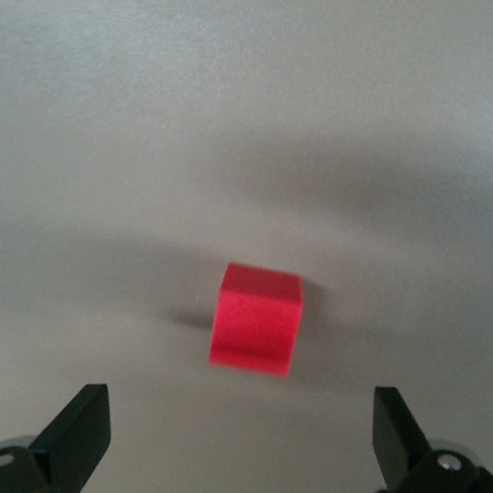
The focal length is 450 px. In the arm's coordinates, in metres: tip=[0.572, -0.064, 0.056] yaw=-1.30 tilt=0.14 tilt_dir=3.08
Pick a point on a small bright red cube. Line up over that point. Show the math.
Small bright red cube: at (260, 301)
Where the gripper would land: (254, 346)
Gap right in the picture ≈ 0.006 m
Gap up in the picture ≈ 0.036 m
Picture right, in the arm's axes = (cos(yaw), sin(yaw)) = (cos(-1.30), sin(-1.30)) = (0.267, -0.964)
Picture up, in the arm's axes = (-sin(yaw), cos(yaw)) = (0.964, 0.267)
Move = gap right × picture right + gap up × picture up = 0.006 × (0.267, -0.964) + 0.036 × (0.964, 0.267) = (0.036, 0.004) m
New position = tip + move = (0.572, -0.064) + (0.036, 0.004) = (0.608, -0.060) m
Distance to move = √(0.036² + 0.004²) = 0.036 m
Lined up before moving (within 0.02 m)? 0.036 ≥ 0.02, so no
